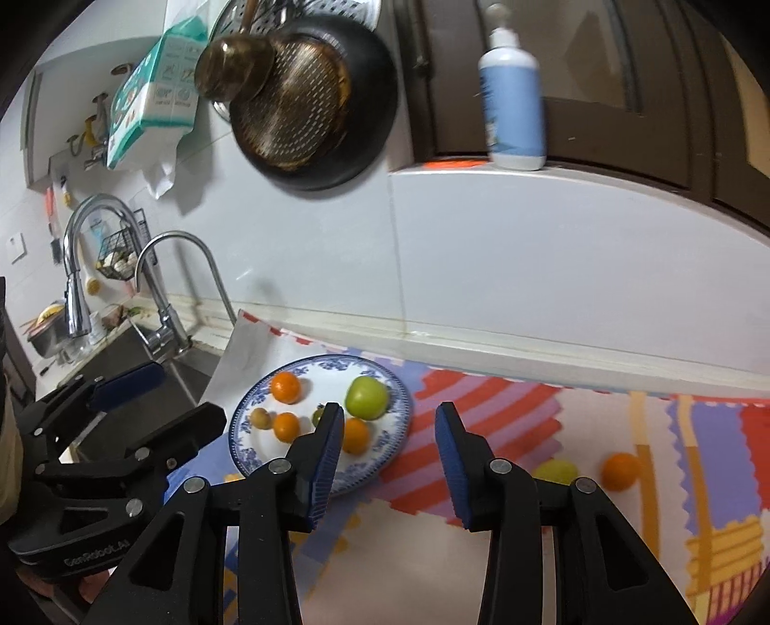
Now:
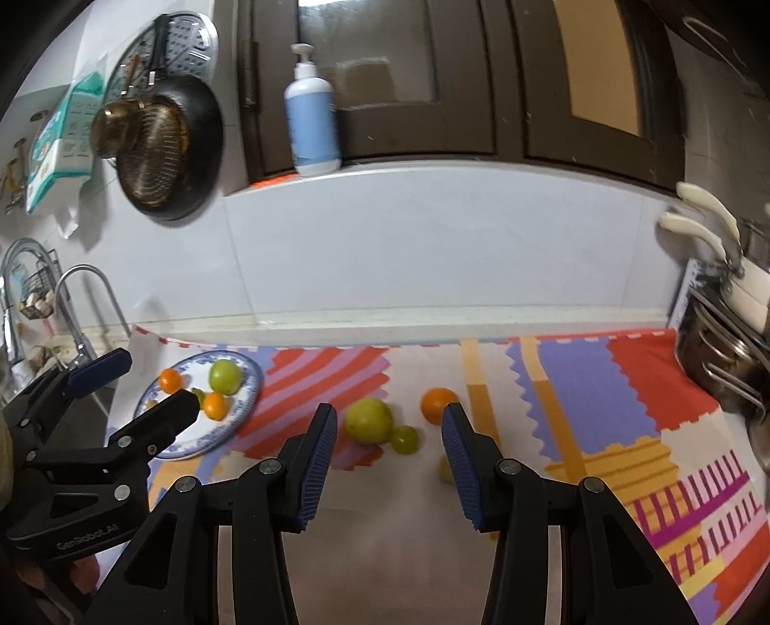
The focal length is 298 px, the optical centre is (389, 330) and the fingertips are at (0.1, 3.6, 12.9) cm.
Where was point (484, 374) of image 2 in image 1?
[648, 433]
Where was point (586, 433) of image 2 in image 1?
[717, 508]
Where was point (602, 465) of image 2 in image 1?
[722, 542]
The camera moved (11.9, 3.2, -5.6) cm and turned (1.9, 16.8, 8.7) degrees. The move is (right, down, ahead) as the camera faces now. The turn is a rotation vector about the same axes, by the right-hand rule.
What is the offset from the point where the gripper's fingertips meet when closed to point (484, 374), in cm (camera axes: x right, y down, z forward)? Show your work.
In image 1: (648, 433)
Lens distortion: too large to triangulate
Depth by eye ≈ 36.5 cm
Right of the camera ≈ 12.3 cm
Down from the camera ≈ 5.6 cm
Offset = (right, down, depth) - fingertips = (12.3, 5.6, 36.5) - (0.1, 3.6, 12.9) = (12.2, 2.0, 23.6) cm
If I closed now, would that point be between the fingertips? no
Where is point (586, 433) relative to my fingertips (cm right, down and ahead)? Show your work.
In image 1: (717, 508)
Lens distortion: too large to triangulate
Depth by eye ≈ 26.4 cm
Right of the camera ≈ 22.0 cm
Down from the camera ≈ 11.5 cm
Offset = (right, down, depth) - fingertips = (22.0, 11.5, 26.4) - (0.1, 3.6, 12.9) = (21.9, 7.9, 13.5) cm
If I closed now, would that point be between the fingertips? no
